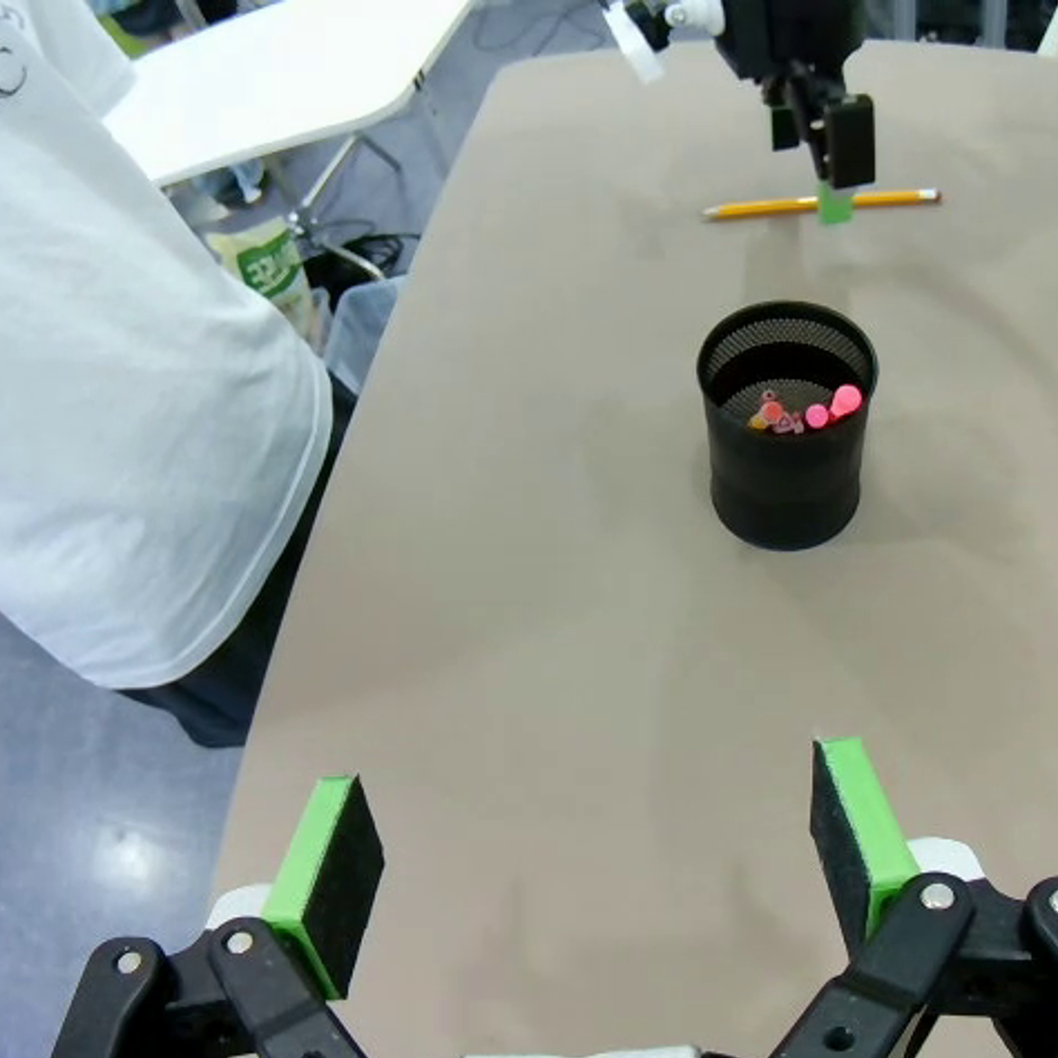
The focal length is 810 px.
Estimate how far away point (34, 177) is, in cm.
37.0
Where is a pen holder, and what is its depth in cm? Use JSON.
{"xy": [782, 489], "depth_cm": 37.1}
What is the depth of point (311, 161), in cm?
254.0
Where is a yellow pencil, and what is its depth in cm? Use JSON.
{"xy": [777, 206], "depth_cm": 54.7}
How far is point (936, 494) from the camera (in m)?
0.414
